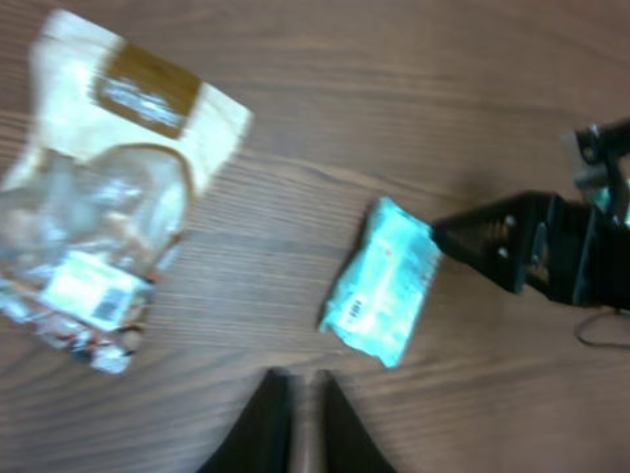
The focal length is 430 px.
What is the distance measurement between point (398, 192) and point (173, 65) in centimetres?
22.3

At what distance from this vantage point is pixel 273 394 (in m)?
0.079

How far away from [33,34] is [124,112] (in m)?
0.096

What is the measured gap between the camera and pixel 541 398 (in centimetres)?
43.6

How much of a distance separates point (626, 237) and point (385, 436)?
0.788ft

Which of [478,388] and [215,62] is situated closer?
[215,62]

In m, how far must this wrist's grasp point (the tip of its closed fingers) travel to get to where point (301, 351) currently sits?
0.264

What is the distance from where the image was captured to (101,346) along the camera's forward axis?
0.926ft

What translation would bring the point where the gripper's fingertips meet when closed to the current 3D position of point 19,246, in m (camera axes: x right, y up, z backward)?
(-0.176, 0.028, -0.156)

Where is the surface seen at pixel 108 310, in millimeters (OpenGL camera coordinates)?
(-138, -49, -278)

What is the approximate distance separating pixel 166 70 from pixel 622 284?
348 millimetres

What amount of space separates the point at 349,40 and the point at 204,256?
24.7cm

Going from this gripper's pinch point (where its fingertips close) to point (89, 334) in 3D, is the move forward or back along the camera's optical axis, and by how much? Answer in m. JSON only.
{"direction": "forward", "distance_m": 0.181}

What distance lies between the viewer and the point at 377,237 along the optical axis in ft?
1.177

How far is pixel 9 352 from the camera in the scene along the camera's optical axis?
27.8 cm

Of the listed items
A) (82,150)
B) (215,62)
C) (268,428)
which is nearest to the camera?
(268,428)

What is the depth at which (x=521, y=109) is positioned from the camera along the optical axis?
18.73 inches

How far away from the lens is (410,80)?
0.425 m

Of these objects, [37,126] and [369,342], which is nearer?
[37,126]

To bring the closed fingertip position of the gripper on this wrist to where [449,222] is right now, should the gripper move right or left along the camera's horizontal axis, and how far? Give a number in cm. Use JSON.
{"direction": "right", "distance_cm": 10.5}

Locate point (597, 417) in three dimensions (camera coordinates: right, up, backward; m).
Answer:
(0.301, -0.193, -0.460)

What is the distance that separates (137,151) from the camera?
0.296 m

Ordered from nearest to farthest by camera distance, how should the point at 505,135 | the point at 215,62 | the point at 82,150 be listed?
1. the point at 82,150
2. the point at 215,62
3. the point at 505,135

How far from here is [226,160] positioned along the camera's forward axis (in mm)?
345

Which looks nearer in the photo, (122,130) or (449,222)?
(122,130)

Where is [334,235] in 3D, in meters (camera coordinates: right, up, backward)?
(0.016, 0.001, -0.375)

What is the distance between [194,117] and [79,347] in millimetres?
182
